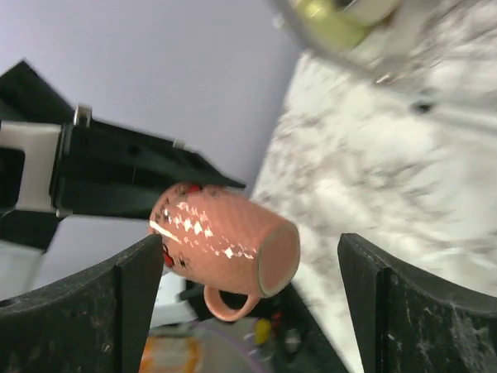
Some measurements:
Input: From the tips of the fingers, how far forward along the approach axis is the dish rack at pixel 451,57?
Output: 21.6 cm.
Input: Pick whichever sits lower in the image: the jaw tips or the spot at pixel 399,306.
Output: The spot at pixel 399,306.
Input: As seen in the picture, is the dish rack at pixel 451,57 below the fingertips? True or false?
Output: False.
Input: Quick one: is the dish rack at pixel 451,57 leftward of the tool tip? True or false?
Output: False.
